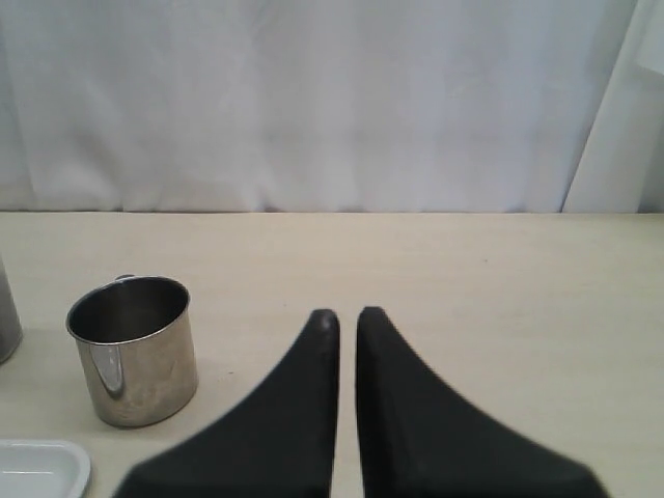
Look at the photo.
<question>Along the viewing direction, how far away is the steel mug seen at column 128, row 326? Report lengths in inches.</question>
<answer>16.4</answer>
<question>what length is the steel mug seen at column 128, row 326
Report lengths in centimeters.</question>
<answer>11.2</answer>
